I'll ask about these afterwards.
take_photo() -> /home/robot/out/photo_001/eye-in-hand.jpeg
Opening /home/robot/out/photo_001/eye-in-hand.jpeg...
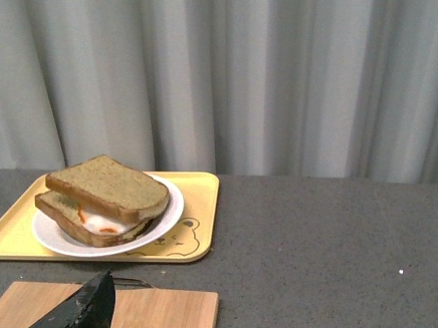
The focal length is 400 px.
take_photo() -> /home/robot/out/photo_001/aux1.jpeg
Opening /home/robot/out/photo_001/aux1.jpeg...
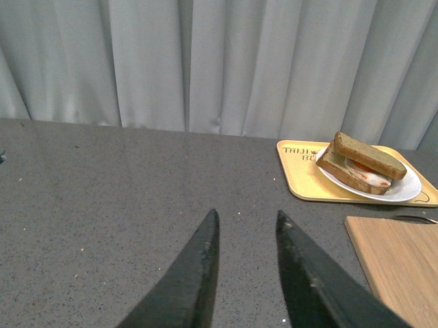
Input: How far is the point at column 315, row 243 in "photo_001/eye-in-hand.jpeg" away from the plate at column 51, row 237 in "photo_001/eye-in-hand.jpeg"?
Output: 350 mm.
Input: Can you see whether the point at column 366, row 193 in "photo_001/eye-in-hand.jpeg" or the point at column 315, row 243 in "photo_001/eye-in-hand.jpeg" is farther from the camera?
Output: The point at column 366, row 193 in "photo_001/eye-in-hand.jpeg".
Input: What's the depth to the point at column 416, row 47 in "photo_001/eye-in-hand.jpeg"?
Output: 614 mm.
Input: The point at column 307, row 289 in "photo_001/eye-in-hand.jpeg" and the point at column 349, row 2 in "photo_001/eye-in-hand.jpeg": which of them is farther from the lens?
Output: The point at column 349, row 2 in "photo_001/eye-in-hand.jpeg".
